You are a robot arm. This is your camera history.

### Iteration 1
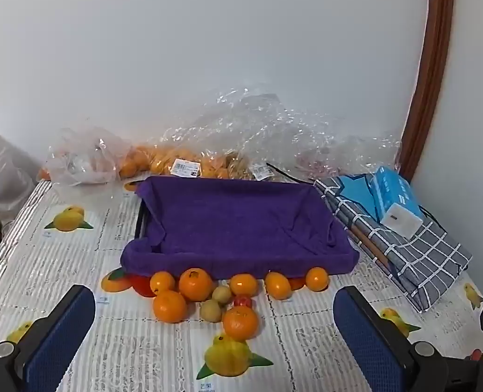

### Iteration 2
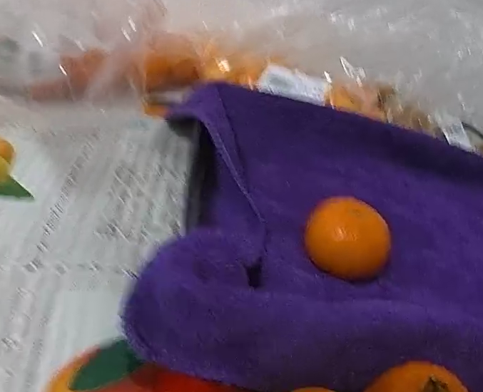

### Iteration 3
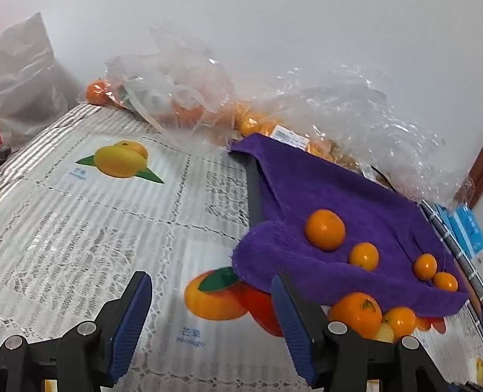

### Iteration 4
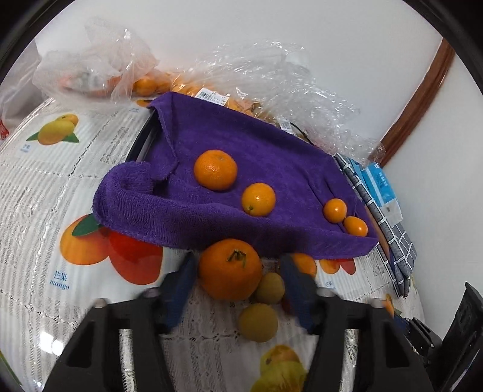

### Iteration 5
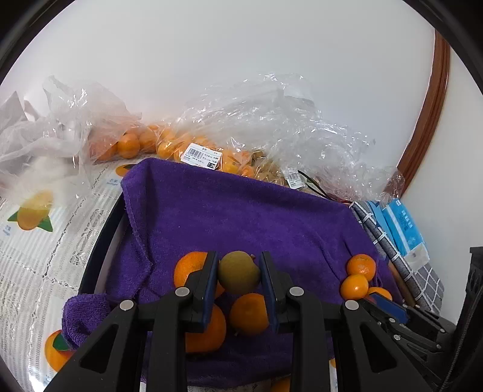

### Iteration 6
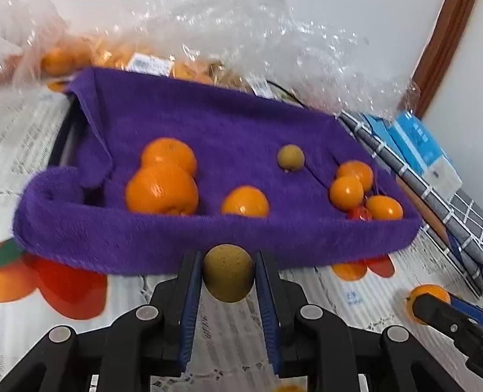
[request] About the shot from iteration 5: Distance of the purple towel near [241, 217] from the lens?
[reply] Approx. 23 cm
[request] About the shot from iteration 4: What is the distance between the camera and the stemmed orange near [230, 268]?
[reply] Approx. 10 cm
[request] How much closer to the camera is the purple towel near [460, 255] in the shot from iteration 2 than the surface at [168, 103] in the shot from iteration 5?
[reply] 5 cm
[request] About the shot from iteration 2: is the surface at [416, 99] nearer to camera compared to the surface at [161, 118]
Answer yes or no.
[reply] No
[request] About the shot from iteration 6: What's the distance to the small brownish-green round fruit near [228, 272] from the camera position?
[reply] Approx. 12 cm
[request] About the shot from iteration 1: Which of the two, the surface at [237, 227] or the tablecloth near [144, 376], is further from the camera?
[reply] The surface at [237, 227]
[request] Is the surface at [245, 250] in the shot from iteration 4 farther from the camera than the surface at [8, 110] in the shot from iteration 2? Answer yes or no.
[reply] No
